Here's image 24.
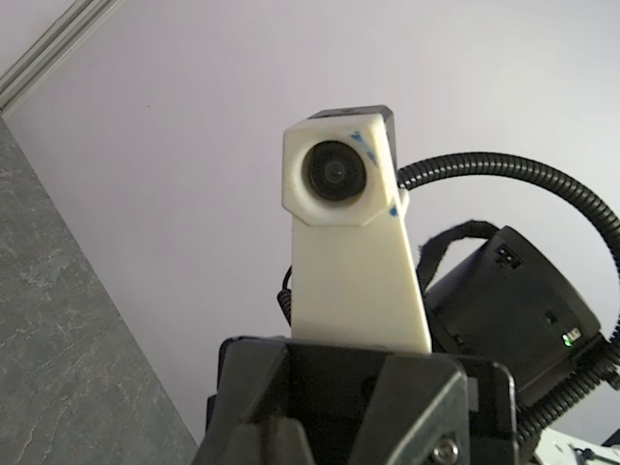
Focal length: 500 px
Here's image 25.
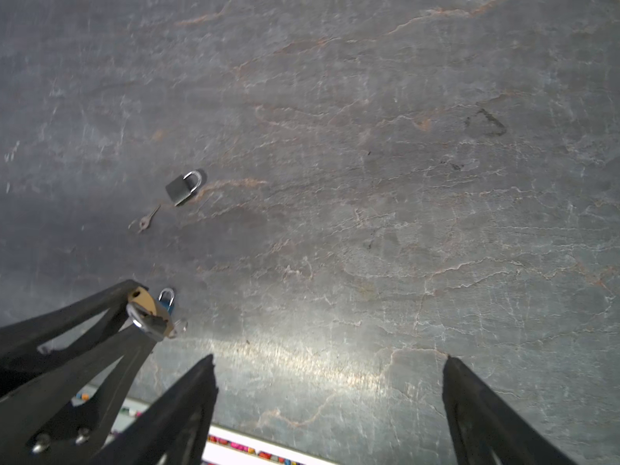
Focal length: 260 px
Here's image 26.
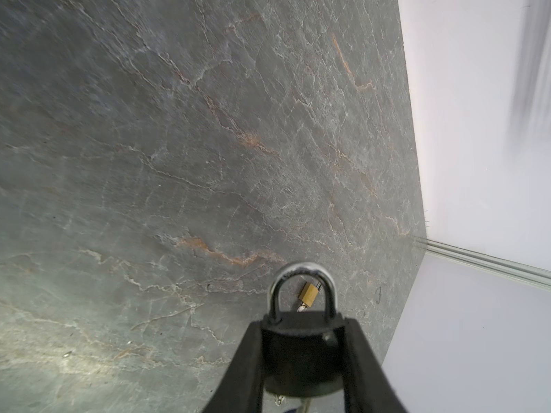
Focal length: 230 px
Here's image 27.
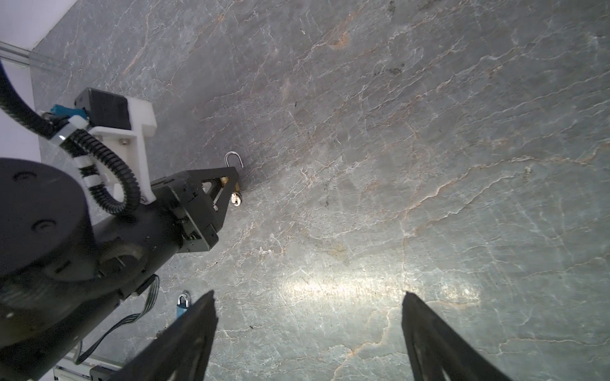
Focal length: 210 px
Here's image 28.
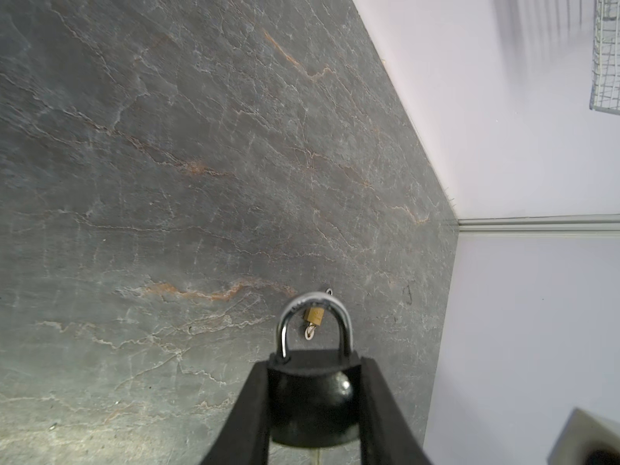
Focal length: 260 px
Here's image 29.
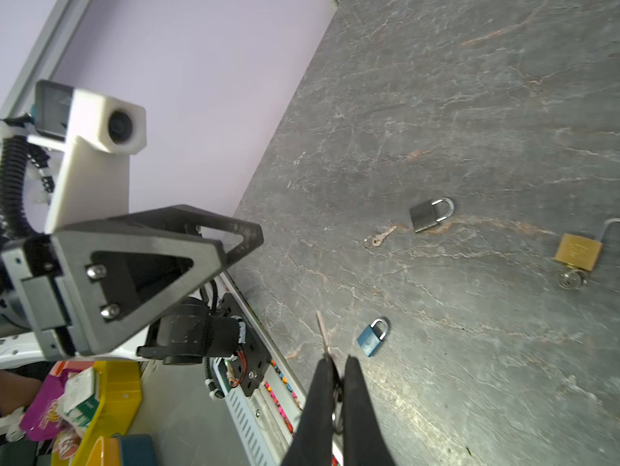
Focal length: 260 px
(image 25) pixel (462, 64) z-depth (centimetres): 32
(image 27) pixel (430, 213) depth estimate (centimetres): 20
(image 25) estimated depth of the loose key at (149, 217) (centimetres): 39
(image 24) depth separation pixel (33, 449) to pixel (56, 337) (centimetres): 11
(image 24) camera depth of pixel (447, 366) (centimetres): 14
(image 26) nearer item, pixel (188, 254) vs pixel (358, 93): pixel (188, 254)
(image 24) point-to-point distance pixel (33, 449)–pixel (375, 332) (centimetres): 44
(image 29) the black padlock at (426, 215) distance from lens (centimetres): 30
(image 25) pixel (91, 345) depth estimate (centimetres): 14
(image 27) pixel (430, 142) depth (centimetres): 20
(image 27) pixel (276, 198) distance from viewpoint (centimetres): 27
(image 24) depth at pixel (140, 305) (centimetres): 76
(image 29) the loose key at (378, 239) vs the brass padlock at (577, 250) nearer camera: brass padlock
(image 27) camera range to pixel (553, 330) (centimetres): 17
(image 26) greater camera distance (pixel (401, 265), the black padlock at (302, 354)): pixel (401, 265)
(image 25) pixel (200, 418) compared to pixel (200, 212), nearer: pixel (200, 418)
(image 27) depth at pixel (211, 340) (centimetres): 9
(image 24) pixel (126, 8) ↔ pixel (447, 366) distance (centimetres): 80
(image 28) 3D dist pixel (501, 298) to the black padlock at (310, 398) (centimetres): 77
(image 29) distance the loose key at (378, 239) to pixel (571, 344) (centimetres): 21
